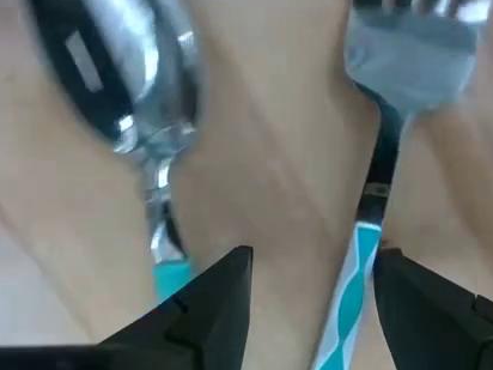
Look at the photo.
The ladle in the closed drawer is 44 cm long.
Question: What's the planar correction from the current tool axis to the fork @ (406, 48)?
Answer: It needs 1.6 centimeters right and 5.8 centimeters up.

Question: What translation, sideways and vertical only, points the jaws at the spoon @ (113, 60)?
Answer: 4.9 centimeters left and 5.5 centimeters up, roughly.

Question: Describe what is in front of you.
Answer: A spoon is on the left and a fork is on the right, over a tan surface. Both have teal on their handles, and the fork's handle also has white on it. Parts of your black gripper show along the bottom of the view.

Question: Report the depth value at the fork @ (406, 48).
Answer: Estimated at 8.3 centimeters.

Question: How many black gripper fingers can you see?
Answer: Two

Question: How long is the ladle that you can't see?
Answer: 44 cm

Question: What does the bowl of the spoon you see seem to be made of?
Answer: It seems to be made of shiny metal.

